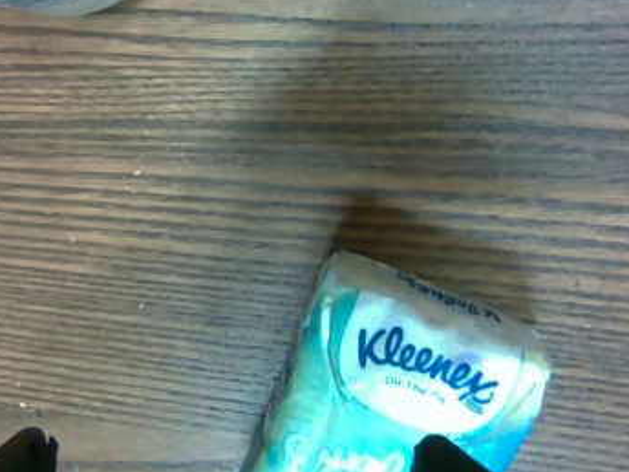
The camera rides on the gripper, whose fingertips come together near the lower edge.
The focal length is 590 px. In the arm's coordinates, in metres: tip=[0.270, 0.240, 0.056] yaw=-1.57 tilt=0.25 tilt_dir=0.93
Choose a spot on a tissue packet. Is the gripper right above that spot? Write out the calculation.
Tissue packet: pixel (414, 364)
Spot straight below the gripper: (284, 356)
Offset right in the image ≈ 0.028 m
Offset up in the image ≈ 0.004 m
Image right, in the arm's axes = (cos(yaw), sin(yaw)) = (cos(-1.57), sin(-1.57)) = (0.001, -1.000)
Image up, in the arm's axes = (-sin(yaw), cos(yaw)) = (1.000, 0.001)
Move = offset right * image right + offset up * image up = 0.028 * (0.001, -1.000) + 0.004 * (1.000, 0.001) = (0.004, -0.028) m
Target = tip + move = (0.270, 0.240) + (0.004, -0.028) = (0.274, 0.212) m
Distance to move = sqrt(0.004^2 + (-0.028)^2) = 0.028 m
Lined up (within 0.02 m)? 0.028 >= 0.02, so no
